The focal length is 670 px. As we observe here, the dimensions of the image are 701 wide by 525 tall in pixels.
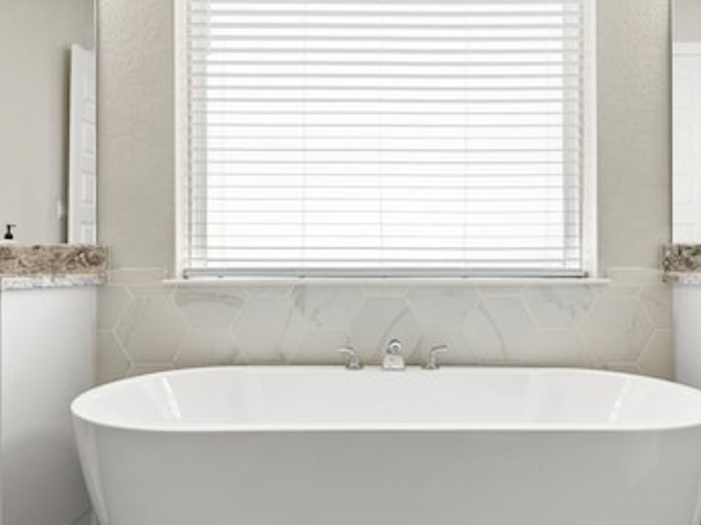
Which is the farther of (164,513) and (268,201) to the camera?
(268,201)

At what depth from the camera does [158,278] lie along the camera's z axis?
2.35 metres

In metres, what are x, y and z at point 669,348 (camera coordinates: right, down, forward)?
(1.09, 0.29, 2.25)

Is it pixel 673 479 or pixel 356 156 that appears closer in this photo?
pixel 673 479

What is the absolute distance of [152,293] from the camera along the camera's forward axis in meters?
2.34

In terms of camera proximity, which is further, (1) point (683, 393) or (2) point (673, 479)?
(1) point (683, 393)

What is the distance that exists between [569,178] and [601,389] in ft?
2.55

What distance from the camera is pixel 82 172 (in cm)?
234

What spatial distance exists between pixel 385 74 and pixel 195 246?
91cm

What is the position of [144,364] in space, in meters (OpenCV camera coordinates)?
(-0.71, 0.35, 2.32)

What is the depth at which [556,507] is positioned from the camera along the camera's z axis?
1.30 meters

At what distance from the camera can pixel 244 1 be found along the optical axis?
2.42 meters

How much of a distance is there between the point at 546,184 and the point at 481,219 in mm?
266

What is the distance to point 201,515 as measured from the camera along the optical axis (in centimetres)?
134

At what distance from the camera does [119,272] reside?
234 cm

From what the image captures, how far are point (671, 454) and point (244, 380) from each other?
1293mm

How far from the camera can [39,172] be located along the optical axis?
7.64ft

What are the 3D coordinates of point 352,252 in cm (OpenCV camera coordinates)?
(1, -3, 239)

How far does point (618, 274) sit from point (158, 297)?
5.19ft

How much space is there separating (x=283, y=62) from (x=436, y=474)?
1632 millimetres

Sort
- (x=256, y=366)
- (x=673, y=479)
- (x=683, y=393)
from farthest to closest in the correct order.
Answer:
(x=256, y=366) > (x=683, y=393) > (x=673, y=479)

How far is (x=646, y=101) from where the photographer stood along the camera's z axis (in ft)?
7.50

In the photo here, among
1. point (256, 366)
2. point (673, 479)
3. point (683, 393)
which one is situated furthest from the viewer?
point (256, 366)
